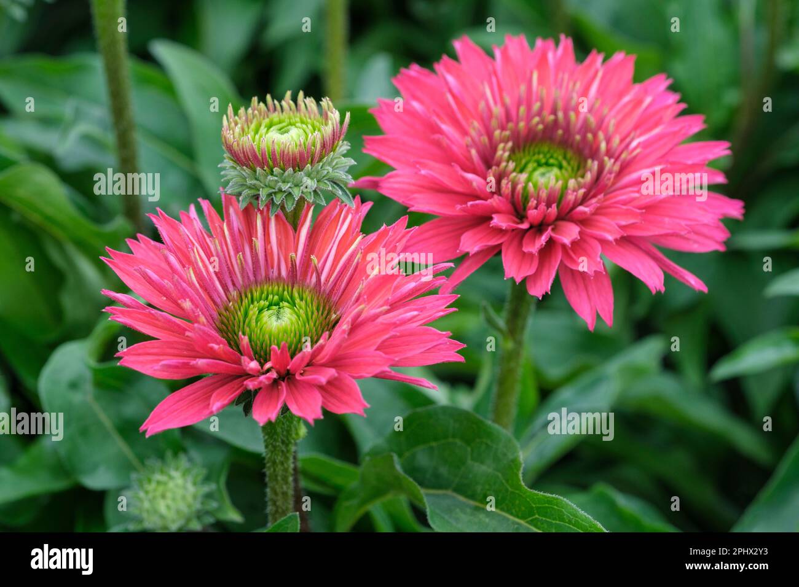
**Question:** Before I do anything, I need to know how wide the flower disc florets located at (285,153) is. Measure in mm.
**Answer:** 26 mm

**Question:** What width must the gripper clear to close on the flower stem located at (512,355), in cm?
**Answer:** 0.6 cm

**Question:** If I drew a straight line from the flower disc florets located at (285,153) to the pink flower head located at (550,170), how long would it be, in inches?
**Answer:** 3.3 in

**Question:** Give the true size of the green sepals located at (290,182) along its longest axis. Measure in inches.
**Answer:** 1.1 in

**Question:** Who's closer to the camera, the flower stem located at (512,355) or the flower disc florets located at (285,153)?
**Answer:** The flower disc florets

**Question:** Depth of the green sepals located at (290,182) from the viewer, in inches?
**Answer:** 10.8 in

